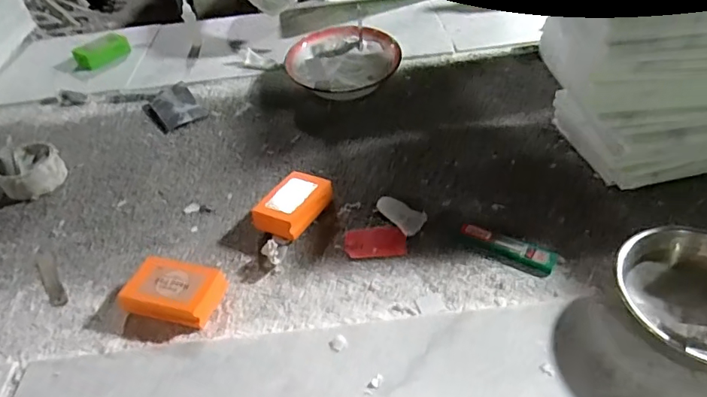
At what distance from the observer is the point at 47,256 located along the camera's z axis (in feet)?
2.00

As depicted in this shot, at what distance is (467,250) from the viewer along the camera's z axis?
1.839ft

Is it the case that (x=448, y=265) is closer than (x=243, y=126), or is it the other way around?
(x=448, y=265)

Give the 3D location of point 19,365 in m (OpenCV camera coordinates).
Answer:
(-0.329, 0.165, 0.491)

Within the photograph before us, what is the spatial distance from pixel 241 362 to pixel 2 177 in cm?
46.0

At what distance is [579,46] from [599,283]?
289 mm

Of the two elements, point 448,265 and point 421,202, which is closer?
point 448,265

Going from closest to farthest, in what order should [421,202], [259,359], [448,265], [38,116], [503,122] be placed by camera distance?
[259,359]
[448,265]
[421,202]
[503,122]
[38,116]

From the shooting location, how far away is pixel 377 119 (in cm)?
77.6

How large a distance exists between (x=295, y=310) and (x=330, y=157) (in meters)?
0.26

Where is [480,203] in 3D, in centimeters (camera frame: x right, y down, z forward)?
(15.9, 0.6, 62.0)

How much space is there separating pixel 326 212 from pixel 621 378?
14.20 inches

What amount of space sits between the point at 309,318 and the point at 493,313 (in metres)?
0.18

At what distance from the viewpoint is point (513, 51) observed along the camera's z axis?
35.03 inches

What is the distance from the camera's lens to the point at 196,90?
0.87 m

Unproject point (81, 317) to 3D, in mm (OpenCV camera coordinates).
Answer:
(-293, 128, 536)

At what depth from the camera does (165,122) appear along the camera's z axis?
80.9 centimetres

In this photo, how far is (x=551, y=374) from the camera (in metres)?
0.43

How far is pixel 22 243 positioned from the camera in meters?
0.63

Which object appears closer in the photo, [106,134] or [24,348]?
[24,348]

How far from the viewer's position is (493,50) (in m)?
0.90

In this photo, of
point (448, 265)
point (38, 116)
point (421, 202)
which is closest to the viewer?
point (448, 265)

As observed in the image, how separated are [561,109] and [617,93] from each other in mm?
136
